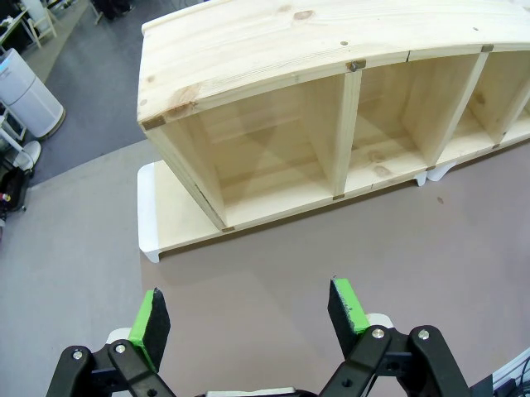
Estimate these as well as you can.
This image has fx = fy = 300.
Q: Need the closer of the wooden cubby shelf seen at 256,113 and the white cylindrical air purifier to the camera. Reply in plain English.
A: Should be the wooden cubby shelf.
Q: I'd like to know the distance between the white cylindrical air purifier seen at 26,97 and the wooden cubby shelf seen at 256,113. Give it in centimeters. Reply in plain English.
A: Looks like 185.3 cm.
